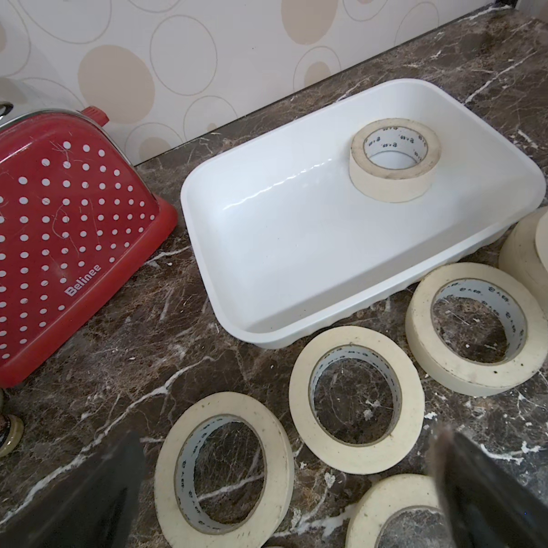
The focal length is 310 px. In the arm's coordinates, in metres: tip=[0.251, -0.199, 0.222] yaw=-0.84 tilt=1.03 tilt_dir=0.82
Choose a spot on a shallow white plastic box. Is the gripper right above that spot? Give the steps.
Shallow white plastic box: pixel (305, 250)
Spot straight below the gripper: (323, 467)
Offset right in the picture ≈ -0.009 m
Offset up in the picture ≈ 0.220 m
Picture right, in the arm's axes = (cos(yaw), sin(yaw)) = (cos(-0.84), sin(-0.84)) = (0.667, -0.745)
Picture up, in the arm's axes = (-sin(yaw), cos(yaw)) = (0.745, 0.667)
Move = offset right × picture right + offset up × picture up = -0.009 × (0.667, -0.745) + 0.220 × (0.745, 0.667) = (0.158, 0.153) m
Goal = tip + move = (0.251, -0.199) + (0.158, 0.153) = (0.409, -0.046) m
Length of the move = √(0.158² + 0.153²) = 0.220 m
Lined up (within 0.02 m)? 0.220 ≥ 0.02, so no
